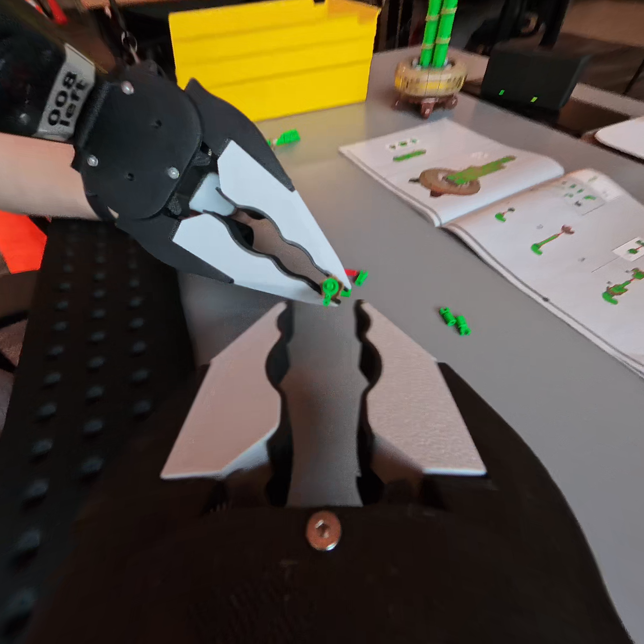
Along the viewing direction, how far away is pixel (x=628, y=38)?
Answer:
Approximately 3.214 m
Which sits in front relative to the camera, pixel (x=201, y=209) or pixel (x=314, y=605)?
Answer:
Pixel (x=314, y=605)
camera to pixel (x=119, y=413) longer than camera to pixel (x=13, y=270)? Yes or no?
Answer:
No
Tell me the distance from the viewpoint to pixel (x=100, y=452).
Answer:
Approximately 0.145 m
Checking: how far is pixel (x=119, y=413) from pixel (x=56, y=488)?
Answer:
Approximately 0.038 m
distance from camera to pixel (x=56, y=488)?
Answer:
Approximately 0.136 m
